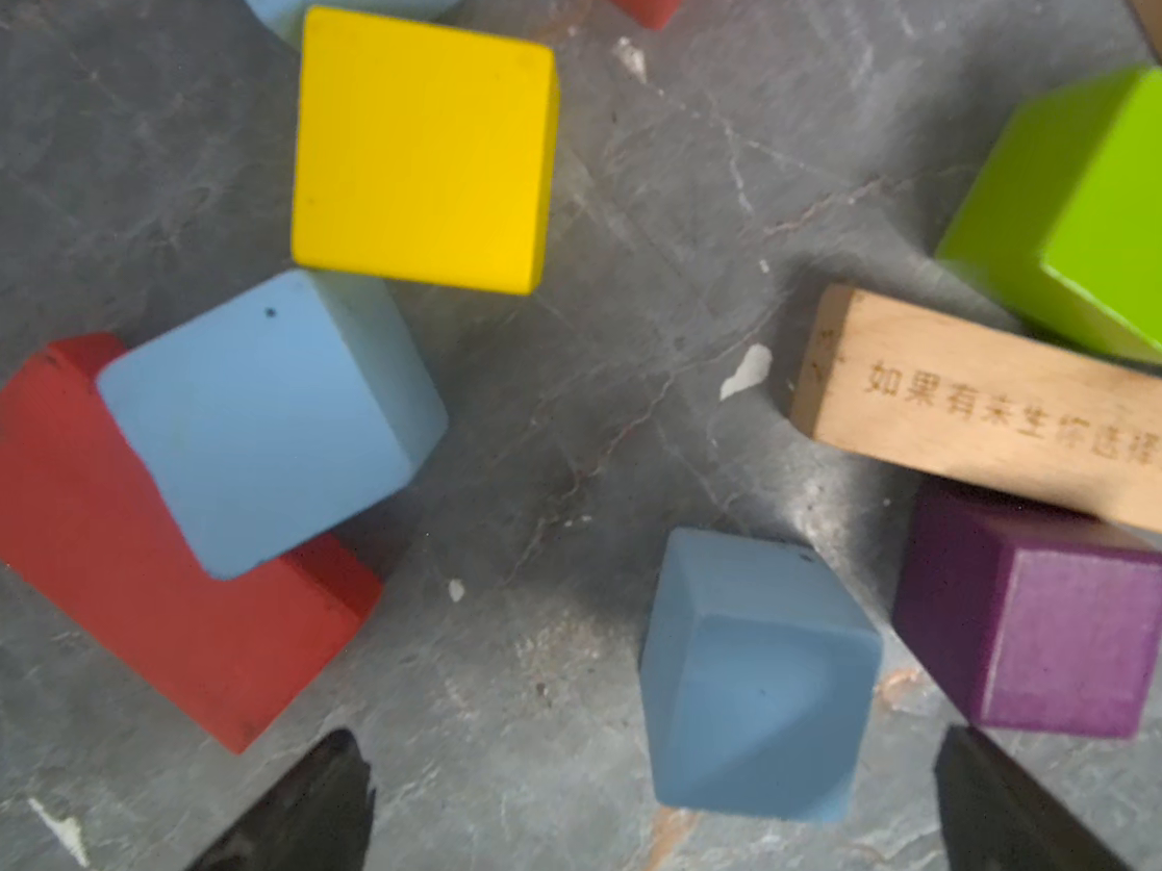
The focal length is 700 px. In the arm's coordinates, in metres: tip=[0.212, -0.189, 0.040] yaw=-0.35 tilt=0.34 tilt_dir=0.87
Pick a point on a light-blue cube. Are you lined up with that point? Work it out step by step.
Light-blue cube: pixel (763, 641)
Where the gripper would land: (638, 660)
Gap right in the image ≈ 0.017 m
Gap up in the image ≈ 0.009 m
Image right, in the arm's axes = (cos(yaw), sin(yaw)) = (cos(-0.35), sin(-0.35)) = (0.939, -0.343)
Image up, in the arm's axes = (-sin(yaw), cos(yaw)) = (0.343, 0.939)
Move = gap right × image right + gap up × image up = 0.017 × (0.939, -0.343) + 0.009 × (0.343, 0.939) = (0.019, 0.003) m
Goal = tip + move = (0.212, -0.189) + (0.019, 0.003) = (0.231, -0.186) m
Length of the move = √(0.019² + 0.003²) = 0.019 m
Lined up (within 0.02 m)? 0.019 < 0.02, so yes
